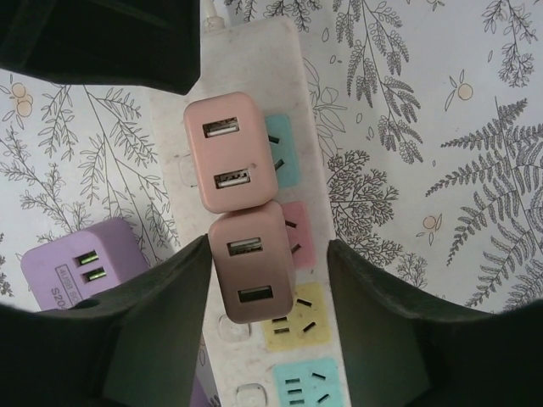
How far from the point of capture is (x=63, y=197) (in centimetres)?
20.0

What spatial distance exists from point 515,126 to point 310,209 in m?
0.12

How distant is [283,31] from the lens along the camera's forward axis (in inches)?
5.94

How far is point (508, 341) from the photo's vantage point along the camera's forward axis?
0.131 ft

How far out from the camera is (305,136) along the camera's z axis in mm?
157

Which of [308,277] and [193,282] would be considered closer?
[193,282]

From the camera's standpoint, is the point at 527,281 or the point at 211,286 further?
the point at 527,281

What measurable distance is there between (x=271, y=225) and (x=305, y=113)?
64mm

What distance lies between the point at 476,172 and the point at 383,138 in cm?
5.5

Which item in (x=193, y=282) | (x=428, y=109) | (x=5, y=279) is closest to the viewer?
(x=193, y=282)

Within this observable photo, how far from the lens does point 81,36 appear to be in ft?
0.30

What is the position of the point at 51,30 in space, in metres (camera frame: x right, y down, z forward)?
(-0.057, -0.044, 0.085)

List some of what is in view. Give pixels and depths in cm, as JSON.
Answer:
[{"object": "shorter purple power strip", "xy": [81, 271], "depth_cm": 17.3}, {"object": "white power strip", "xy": [255, 52], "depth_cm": 15.3}]

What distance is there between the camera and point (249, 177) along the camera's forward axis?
0.12m

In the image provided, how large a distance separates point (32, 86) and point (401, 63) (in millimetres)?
209

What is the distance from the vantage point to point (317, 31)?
7.04 inches

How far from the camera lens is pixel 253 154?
115mm

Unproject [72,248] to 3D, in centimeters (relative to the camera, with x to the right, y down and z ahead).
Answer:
(-10.4, 2.4, 17.1)
